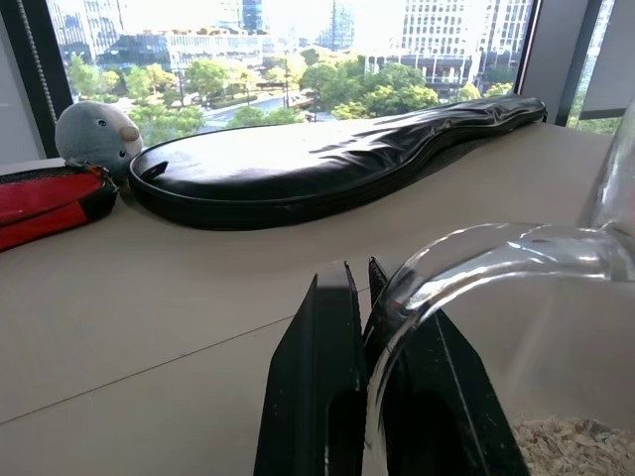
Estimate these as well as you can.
Which lies at the greater depth: the point at x=593, y=415 or the point at x=102, y=375? Return JSON. -> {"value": "point at x=102, y=375"}
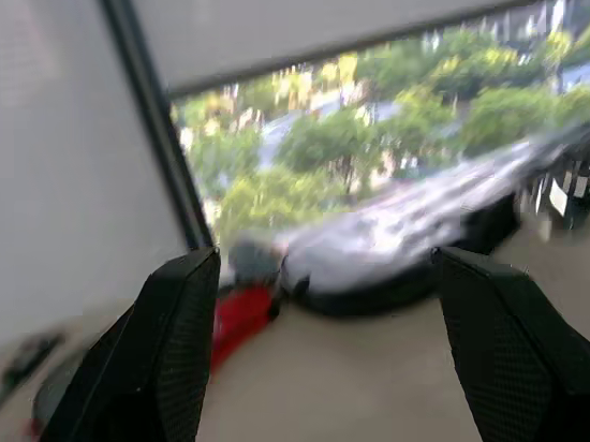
Which lies at the greater depth: the point at x=181, y=340 or the point at x=133, y=40? Return JSON. -> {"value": "point at x=133, y=40"}
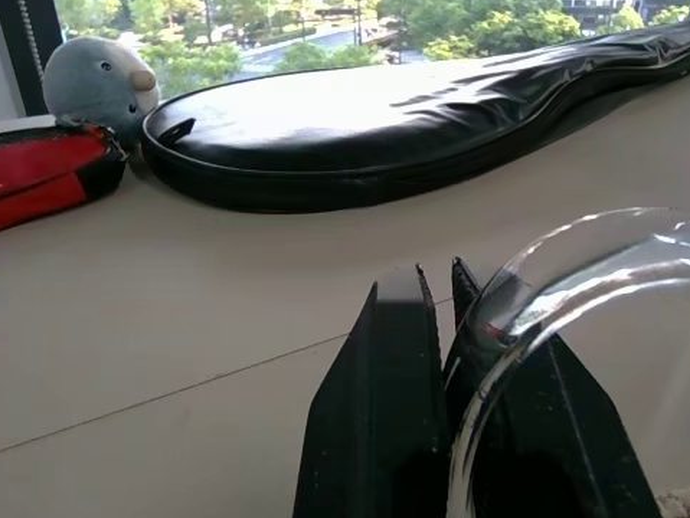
Which lies at the greater depth: the point at x=278, y=333 or the point at x=417, y=148? Return JSON. -> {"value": "point at x=417, y=148"}
